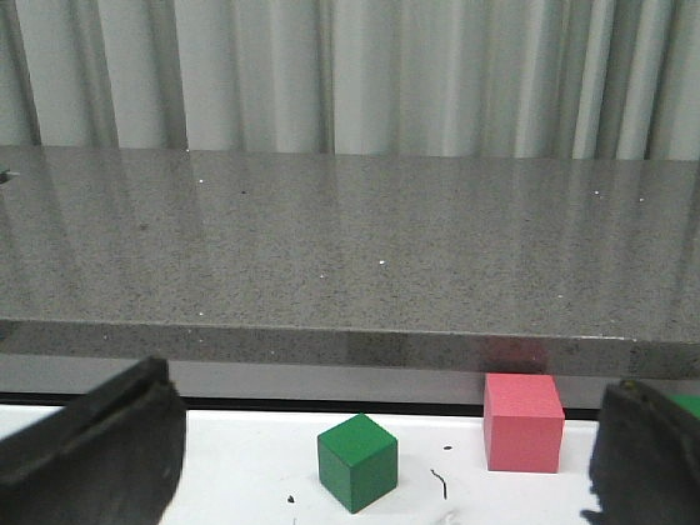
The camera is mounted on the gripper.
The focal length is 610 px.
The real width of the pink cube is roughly 6.5 centimetres.
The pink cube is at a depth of 51.1 centimetres.
